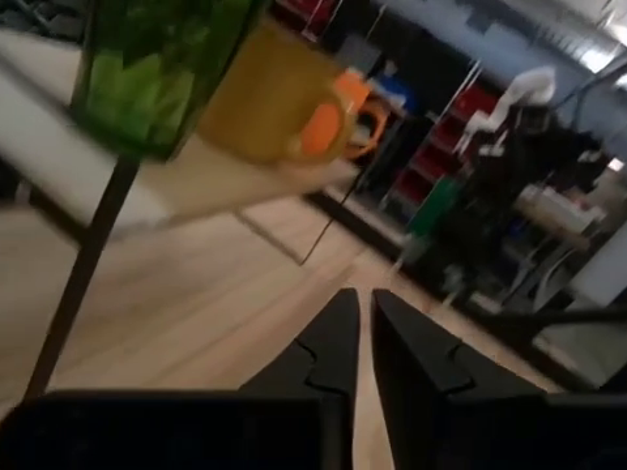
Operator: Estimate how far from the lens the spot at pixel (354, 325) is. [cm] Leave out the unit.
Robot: 8.2
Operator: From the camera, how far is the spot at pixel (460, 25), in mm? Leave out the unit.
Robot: 4318
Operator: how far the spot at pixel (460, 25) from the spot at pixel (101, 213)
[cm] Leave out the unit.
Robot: 495.2
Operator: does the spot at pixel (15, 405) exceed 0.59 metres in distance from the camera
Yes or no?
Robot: no
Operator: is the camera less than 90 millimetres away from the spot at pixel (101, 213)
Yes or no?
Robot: no
